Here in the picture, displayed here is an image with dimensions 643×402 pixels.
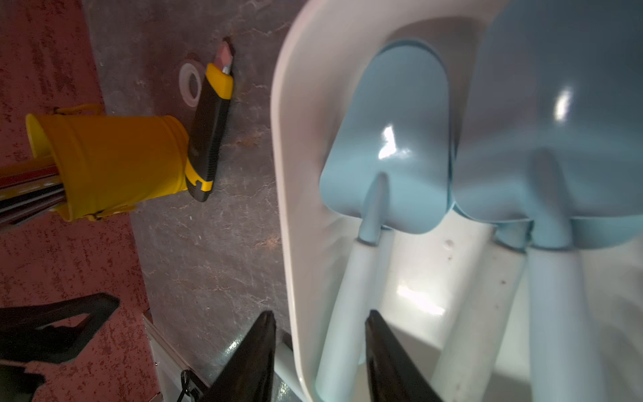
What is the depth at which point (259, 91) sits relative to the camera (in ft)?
0.686

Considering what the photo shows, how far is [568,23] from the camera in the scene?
0.082 metres

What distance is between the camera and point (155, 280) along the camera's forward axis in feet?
1.559

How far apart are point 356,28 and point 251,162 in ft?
0.531

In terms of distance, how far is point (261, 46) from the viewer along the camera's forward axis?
195mm

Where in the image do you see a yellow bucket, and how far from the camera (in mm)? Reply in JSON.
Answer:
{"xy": [114, 160], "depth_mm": 222}

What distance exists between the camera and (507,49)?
0.303 feet

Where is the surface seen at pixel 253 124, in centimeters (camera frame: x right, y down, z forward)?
(-6.3, -6.6, 22.2)

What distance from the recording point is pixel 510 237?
0.117 metres

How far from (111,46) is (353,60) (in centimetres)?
42.6

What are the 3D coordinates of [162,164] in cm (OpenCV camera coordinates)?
(-17.7, -3.4, 25.9)

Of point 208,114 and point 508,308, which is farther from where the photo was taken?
point 208,114

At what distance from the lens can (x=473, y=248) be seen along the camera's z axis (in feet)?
0.461

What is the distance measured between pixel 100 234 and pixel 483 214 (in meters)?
0.671

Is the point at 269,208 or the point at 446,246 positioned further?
the point at 269,208

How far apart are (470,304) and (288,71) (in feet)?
0.507

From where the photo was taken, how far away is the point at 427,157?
125 millimetres

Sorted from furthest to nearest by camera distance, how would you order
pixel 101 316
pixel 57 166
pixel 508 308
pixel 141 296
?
pixel 141 296, pixel 57 166, pixel 101 316, pixel 508 308
